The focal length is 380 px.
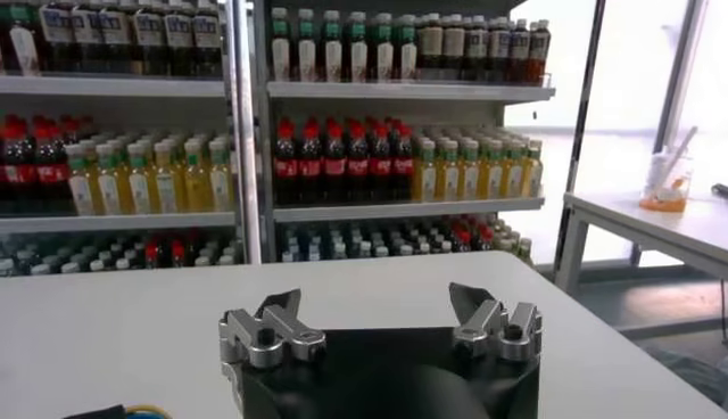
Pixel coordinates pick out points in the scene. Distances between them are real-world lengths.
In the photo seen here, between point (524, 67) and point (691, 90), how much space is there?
1491 mm

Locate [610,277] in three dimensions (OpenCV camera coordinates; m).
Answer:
(1.460, 0.381, 2.259)

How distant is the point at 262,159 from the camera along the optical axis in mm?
1047

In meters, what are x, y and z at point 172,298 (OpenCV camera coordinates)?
(-0.259, 0.112, 0.495)

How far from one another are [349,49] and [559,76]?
115.6 cm

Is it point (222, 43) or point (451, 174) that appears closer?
point (222, 43)

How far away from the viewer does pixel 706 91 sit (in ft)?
6.70

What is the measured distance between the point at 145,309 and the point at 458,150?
3.210 ft

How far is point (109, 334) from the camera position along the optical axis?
1.388 feet

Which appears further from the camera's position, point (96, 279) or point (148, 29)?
point (148, 29)

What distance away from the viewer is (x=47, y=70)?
969 millimetres

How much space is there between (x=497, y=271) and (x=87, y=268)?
1.16m

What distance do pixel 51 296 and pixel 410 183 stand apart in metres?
0.91

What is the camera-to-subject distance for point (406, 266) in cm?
60.3

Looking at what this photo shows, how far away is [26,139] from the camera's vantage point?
3.244 feet

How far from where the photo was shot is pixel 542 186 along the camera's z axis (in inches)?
49.55

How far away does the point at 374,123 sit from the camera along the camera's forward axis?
1264 mm

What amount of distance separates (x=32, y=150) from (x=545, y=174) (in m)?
1.98

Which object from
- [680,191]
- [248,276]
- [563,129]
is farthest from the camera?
[563,129]

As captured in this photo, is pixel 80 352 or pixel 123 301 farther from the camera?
pixel 123 301

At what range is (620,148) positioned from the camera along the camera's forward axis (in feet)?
6.62

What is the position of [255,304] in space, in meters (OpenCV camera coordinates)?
(-0.146, 0.117, 0.487)

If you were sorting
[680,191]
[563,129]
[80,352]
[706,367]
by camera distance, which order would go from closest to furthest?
1. [80,352]
2. [680,191]
3. [706,367]
4. [563,129]
